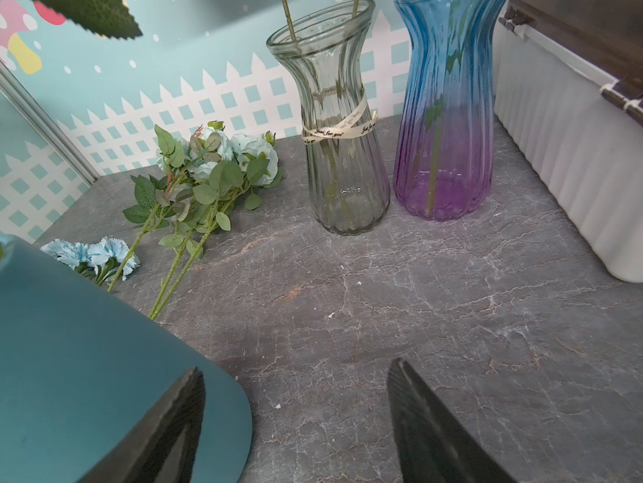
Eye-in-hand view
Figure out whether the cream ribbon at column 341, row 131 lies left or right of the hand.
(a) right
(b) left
(a)

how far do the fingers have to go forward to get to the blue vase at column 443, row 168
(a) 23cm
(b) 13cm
(a)

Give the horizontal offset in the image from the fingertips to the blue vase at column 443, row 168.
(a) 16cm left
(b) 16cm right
(b)

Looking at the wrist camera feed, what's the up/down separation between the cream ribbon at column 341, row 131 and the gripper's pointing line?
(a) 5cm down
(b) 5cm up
(b)

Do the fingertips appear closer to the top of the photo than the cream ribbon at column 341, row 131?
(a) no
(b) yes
(a)

